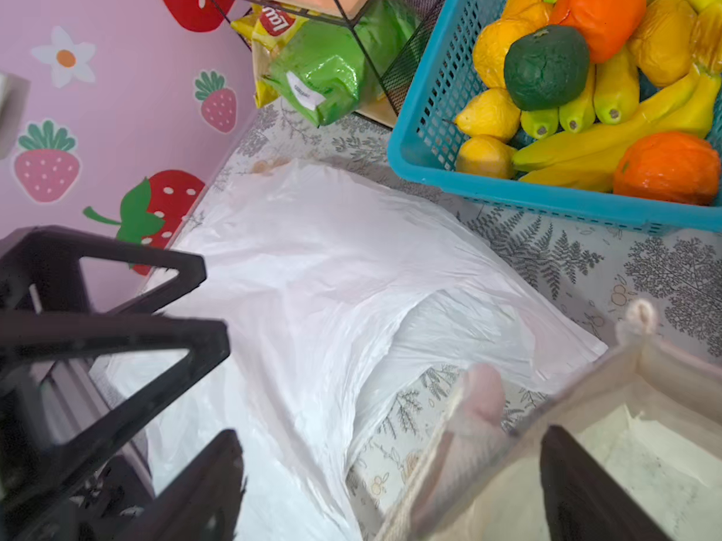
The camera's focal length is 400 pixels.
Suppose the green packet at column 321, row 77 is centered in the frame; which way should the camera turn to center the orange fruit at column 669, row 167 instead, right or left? Right
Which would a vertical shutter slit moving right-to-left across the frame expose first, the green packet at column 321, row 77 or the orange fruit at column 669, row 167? The orange fruit
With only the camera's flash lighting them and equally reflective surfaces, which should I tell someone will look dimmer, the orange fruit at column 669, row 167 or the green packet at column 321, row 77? The green packet
